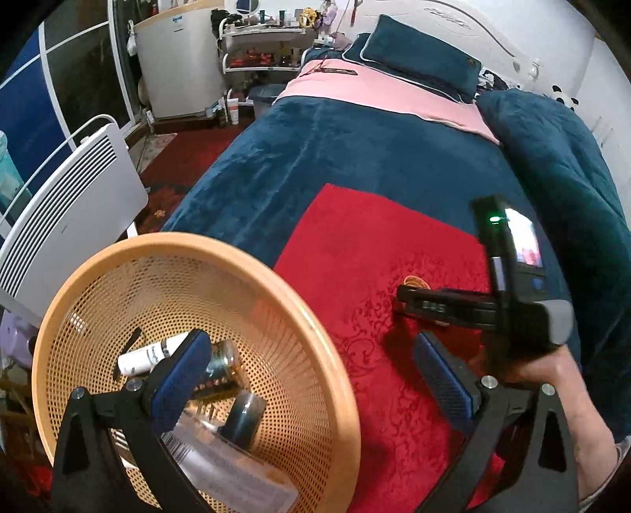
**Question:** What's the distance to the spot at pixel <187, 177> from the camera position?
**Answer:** 105.8 centimeters

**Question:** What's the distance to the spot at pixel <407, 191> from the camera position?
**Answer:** 38.7 centimeters

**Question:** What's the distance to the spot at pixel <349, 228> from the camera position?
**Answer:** 31.8 centimeters

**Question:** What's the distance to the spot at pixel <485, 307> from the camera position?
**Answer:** 14.1 centimeters

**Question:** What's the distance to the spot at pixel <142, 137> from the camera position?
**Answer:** 129.7 centimeters

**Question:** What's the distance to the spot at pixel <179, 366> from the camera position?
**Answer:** 7.5 centimeters

